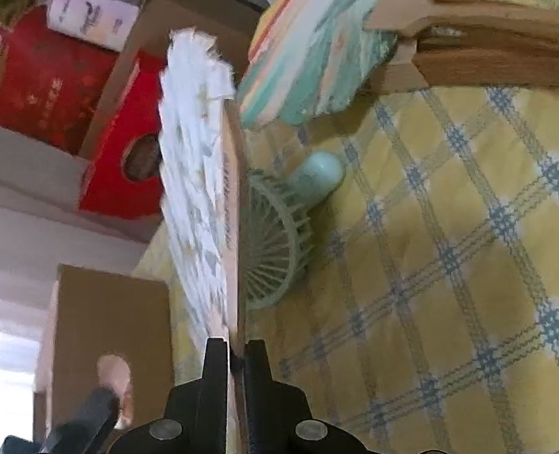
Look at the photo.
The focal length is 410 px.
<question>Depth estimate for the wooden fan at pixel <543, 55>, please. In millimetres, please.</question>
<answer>~124 mm</answer>
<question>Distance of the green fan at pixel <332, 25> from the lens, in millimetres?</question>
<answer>~239 mm</answer>
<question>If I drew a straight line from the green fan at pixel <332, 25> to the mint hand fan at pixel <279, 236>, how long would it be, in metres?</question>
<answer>~0.141 m</answer>
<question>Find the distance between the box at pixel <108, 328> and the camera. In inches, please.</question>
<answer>~13.0 in</answer>
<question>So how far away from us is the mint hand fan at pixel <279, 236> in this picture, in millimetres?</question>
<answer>~220 mm</answer>
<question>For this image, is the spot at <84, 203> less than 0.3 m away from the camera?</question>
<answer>no</answer>
